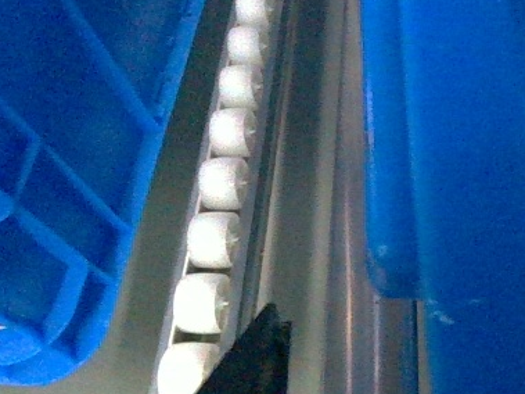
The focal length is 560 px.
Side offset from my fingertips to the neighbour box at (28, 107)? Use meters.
left 0.127
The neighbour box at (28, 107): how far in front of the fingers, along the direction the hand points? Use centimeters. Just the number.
12.6
